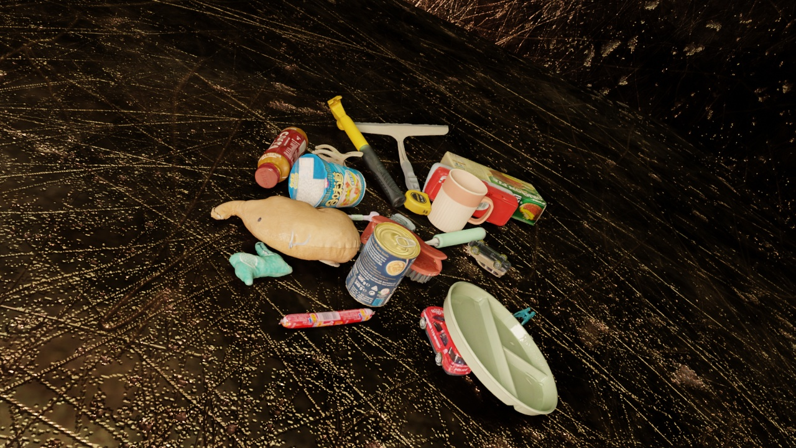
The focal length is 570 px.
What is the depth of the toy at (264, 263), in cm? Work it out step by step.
Edge pixels: (237, 276), (280, 255)
Physical span across the line of sight ≈ 6.8 cm
Span in the image = √((280 - 237)² + (276 - 255)²) = 48 px
Distance = focal length · physical span / span in the image = 570 · 6.8 / 48 = 80.8 cm
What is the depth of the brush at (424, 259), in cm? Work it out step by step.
Edge pixels: (366, 225), (439, 274)
Physical span across the line of sight ≈ 14.6 cm
Span in the image = √((439 - 366)² + (274 - 225)²) = 88 px
Distance = focal length · physical span / span in the image = 570 · 14.6 / 88 = 94.6 cm
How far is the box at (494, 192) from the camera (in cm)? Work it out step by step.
Edge pixels: (426, 177), (514, 212)
Physical span across the line of sight ≈ 20.1 cm
Span in the image = √((514 - 426)² + (212 - 177)²) = 95 px
Distance = focal length · physical span / span in the image = 570 · 20.1 / 95 = 120.6 cm
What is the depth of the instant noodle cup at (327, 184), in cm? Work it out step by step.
Edge pixels: (290, 171), (363, 197)
Physical span across the line of sight ≈ 13.6 cm
Span in the image = √((363 - 290)² + (197 - 171)²) = 77 px
Distance = focal length · physical span / span in the image = 570 · 13.6 / 77 = 100.7 cm
